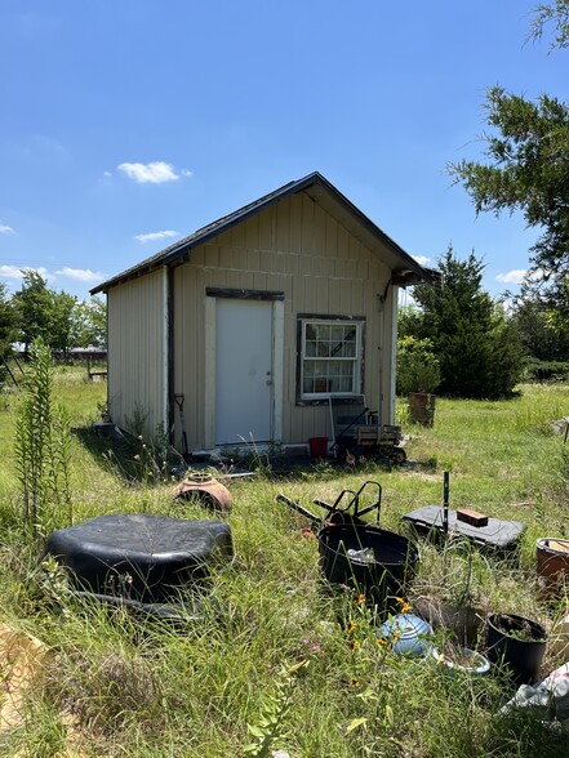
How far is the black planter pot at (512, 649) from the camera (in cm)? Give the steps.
Edges: (517, 614), (517, 684)
True size ≈ 32.6 cm
Size in the image = 684 − 614 = 70 px
Focal length ≈ 530 px
Depth = focal length × true size / size in the image = 530 × 32.6 / 70 = 246.8 cm
